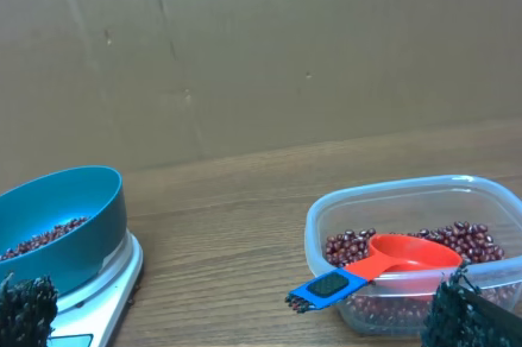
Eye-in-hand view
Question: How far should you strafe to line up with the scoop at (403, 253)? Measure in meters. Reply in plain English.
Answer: Compared with the fingertips, the scoop at (403, 253) sits off to the side by 0.115 meters to the right.

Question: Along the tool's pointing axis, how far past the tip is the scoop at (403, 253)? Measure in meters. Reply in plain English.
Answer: Looking down the gripper's axis, the fingertips are behind the scoop at (403, 253) by 0.157 meters.

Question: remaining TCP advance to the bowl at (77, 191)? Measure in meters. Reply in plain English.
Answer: The fingertips would draw even with the bowl at (77, 191) after a forward move of 0.316 meters.

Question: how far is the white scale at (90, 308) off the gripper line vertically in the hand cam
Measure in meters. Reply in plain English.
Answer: In the eye-in-hand camera, the up/down gap between the gripper's aim and the white scale is 0.196 meters down.

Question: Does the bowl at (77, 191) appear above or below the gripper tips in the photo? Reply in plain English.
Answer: In the photo, the bowl at (77, 191) is above the gripper tips.

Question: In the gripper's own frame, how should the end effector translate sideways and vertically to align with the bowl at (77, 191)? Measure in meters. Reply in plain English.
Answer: The alignment correction needed for the bowl at (77, 191) in the gripper's own frame is 0.196 meters to the left and 0.148 meters down.

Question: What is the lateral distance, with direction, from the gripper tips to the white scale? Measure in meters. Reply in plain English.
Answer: The arm's lateral step to align the jaws with the white scale is 0.141 meters to the left.

